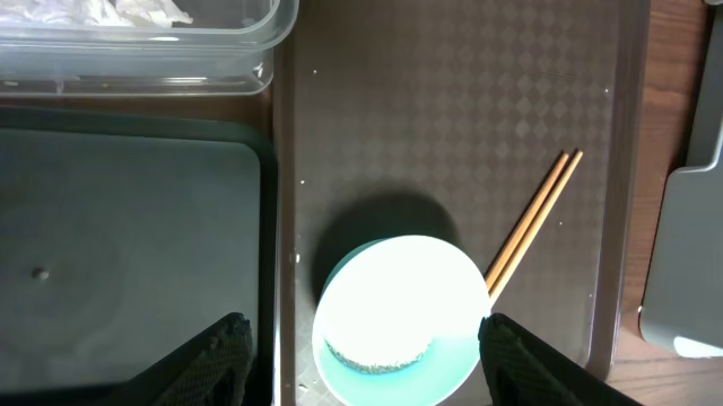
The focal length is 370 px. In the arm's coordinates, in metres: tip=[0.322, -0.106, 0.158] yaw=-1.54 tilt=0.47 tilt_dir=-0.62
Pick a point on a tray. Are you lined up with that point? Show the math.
Tray: at (437, 94)
Going straight down, the gripper lands at: (292, 233)
Error right in the picture ≈ 0.107 m
Error up in the picture ≈ 0.101 m
Picture right, in the arm's axes = (cos(yaw), sin(yaw)) = (cos(-1.54), sin(-1.54)) = (0.031, -1.000)
Picture up, in the arm's axes = (-sin(yaw), cos(yaw)) = (1.000, 0.031)
Move = error right × picture right + error up × picture up = 0.107 × (0.031, -1.000) + 0.101 × (1.000, 0.031) = (0.104, -0.104) m
Target = tip + move = (0.322, -0.106) + (0.104, -0.104) = (0.426, -0.210) m
Length of the move = √(0.104² + (-0.104)²) = 0.147 m
Lined up (within 0.02 m)? 0.147 ≥ 0.02, so no
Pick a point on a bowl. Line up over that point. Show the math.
Bowl: at (402, 309)
Going straight down, the gripper lands at: (292, 233)
Error right in the picture ≈ 0.080 m
Error up in the picture ≈ -0.059 m
Picture right, in the arm's axes = (cos(yaw), sin(yaw)) = (cos(-1.54), sin(-1.54)) = (0.031, -1.000)
Picture up, in the arm's axes = (-sin(yaw), cos(yaw)) = (1.000, 0.031)
Move = error right × picture right + error up × picture up = 0.080 × (0.031, -1.000) + (-0.059) × (1.000, 0.031) = (-0.057, -0.082) m
Target = tip + move = (0.322, -0.106) + (-0.057, -0.082) = (0.265, -0.188) m
Length of the move = √((-0.057)² + (-0.082)²) = 0.100 m
Lined up before the move (within 0.02 m)? 0.100 ≥ 0.02, so no
